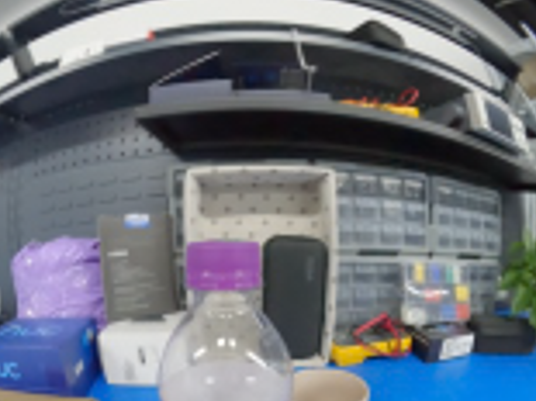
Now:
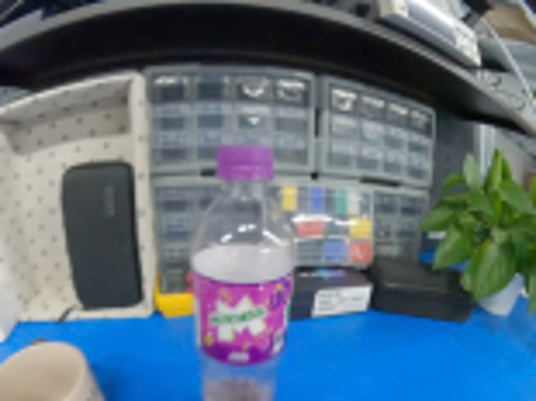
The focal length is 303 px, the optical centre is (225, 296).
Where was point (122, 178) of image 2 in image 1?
[320, 251]
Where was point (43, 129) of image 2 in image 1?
[230, 198]
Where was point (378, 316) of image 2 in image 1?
[478, 357]
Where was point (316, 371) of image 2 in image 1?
[456, 390]
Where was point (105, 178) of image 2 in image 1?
[309, 250]
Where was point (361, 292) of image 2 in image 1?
[467, 339]
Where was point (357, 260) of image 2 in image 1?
[461, 317]
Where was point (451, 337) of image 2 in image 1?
[524, 363]
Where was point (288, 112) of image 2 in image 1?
[413, 206]
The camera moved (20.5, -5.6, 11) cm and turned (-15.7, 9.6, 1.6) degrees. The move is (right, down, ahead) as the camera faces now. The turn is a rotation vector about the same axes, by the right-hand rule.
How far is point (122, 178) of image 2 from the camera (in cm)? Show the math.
Match in image 1: (320, 251)
Lens distortion: too large to triangulate
Depth ≈ 34.8 cm
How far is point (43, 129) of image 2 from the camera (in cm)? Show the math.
Match in image 1: (230, 198)
Lens distortion: too large to triangulate
Depth ≈ 35.5 cm
